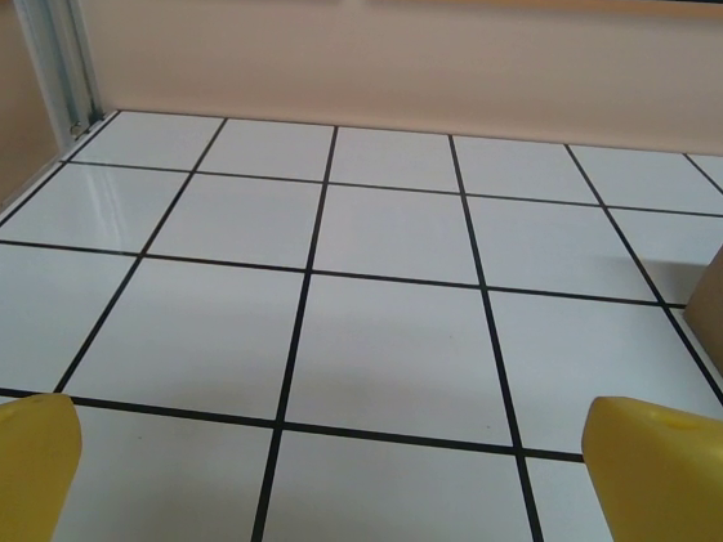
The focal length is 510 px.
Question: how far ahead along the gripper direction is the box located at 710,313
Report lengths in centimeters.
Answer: 14.3 cm

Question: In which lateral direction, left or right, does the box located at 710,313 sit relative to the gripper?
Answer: Right

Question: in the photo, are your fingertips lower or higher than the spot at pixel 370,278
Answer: Lower

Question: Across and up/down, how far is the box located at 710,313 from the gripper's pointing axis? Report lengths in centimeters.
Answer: 19.3 cm right, 7.6 cm down

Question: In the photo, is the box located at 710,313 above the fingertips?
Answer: Yes

